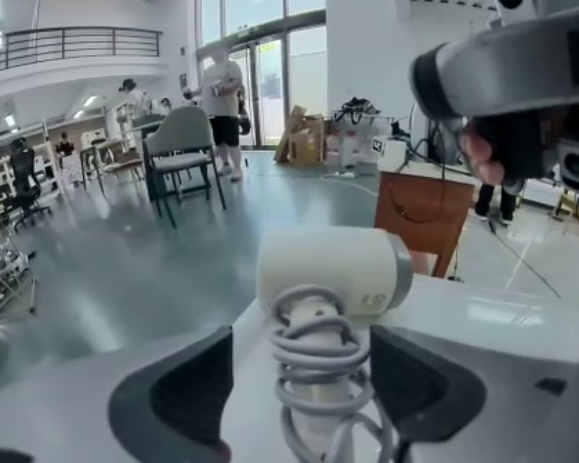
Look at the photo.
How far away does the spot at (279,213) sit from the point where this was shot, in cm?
around 157.5 cm
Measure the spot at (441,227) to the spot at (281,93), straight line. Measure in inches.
around 161.5 in
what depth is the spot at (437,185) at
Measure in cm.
around 66.6 cm
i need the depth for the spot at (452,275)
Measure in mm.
around 1065 mm
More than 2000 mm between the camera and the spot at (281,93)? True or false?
true
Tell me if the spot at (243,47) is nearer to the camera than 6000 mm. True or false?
true
